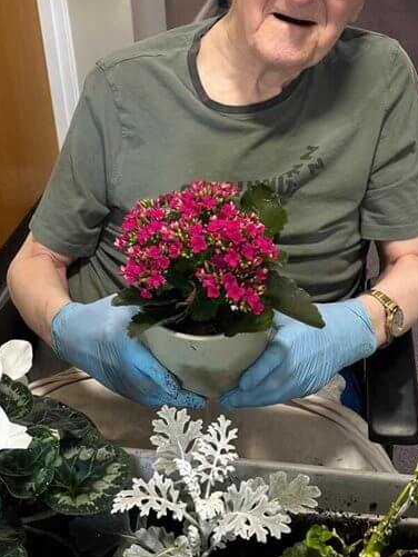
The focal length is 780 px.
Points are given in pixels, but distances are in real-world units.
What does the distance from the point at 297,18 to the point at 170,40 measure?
24cm

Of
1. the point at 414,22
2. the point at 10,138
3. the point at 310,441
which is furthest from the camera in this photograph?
the point at 414,22

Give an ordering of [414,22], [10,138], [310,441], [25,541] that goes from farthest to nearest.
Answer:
[414,22] → [10,138] → [310,441] → [25,541]

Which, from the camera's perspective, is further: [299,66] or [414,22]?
[414,22]

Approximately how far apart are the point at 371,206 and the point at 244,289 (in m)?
0.66

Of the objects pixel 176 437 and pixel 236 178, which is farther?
pixel 236 178

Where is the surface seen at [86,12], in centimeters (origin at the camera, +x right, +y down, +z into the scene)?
(-45, -96, 280)

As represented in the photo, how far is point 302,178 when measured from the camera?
1116mm

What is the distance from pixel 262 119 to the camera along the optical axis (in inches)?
43.7

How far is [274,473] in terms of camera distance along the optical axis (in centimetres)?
66

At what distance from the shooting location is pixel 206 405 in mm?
947

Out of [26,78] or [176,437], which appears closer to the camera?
[176,437]

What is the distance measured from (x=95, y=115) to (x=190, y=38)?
19 cm

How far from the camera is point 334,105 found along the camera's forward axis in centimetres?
112

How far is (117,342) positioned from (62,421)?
0.85 ft

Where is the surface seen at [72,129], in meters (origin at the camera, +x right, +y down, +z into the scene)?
(-0.20, -0.22, 1.14)

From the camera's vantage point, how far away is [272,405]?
1004mm

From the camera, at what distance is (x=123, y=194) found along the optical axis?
3.72 feet

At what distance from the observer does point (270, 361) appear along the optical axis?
2.81 ft

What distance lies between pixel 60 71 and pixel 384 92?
78.9 inches

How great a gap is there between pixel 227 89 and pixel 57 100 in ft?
6.48

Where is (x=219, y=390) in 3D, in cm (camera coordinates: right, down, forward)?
(1, 10, 71)

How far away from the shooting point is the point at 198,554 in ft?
2.02
